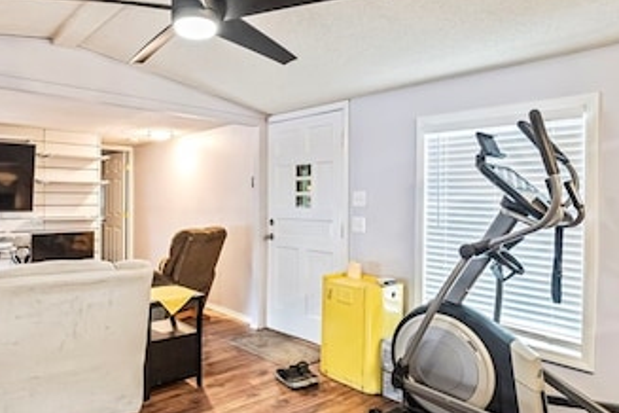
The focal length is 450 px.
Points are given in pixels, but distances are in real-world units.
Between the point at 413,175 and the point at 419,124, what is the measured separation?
1.26 feet

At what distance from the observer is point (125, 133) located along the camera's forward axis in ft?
17.7

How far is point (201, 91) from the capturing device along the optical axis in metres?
4.03

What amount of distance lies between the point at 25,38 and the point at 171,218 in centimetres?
326

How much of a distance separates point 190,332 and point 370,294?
1.34 m

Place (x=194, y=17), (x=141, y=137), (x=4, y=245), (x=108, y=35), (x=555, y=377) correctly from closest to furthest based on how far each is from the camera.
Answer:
(x=194, y=17) → (x=555, y=377) → (x=108, y=35) → (x=4, y=245) → (x=141, y=137)

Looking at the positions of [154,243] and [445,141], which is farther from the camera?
[154,243]

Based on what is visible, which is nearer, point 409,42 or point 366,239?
point 409,42

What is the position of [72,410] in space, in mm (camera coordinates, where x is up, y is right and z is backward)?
(-1114, -1314, -2327)

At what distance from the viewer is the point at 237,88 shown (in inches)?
152

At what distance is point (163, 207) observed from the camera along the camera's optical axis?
6.08m

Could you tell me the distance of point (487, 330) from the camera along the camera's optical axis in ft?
8.71

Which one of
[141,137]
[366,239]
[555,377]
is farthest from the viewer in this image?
[141,137]

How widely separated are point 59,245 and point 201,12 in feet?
15.2

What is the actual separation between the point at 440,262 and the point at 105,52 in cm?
299

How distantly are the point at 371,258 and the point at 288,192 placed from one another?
1127 millimetres

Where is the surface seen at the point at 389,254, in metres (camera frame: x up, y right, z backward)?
(-0.38, 0.58, -3.76)

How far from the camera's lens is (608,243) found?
2.73 meters

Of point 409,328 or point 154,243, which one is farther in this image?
point 154,243

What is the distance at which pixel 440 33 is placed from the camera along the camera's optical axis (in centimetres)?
267

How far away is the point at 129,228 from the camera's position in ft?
21.6

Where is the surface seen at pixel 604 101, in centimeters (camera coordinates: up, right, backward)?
(58, 156, -274)

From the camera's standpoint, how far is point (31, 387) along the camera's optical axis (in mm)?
2171
